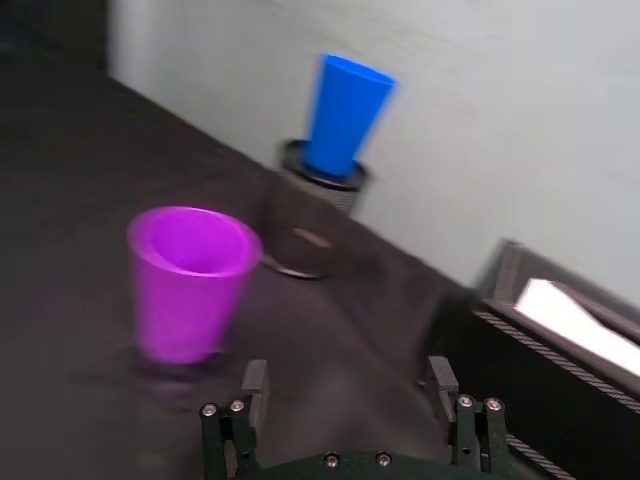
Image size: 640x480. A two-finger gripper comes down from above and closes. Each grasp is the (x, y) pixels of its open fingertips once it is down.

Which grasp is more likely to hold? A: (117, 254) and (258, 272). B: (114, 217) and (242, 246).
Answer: A

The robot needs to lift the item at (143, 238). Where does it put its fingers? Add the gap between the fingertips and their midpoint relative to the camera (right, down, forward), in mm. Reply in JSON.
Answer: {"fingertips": [[113, 264], [260, 288]], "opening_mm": 85, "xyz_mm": [-75, 22, 232]}

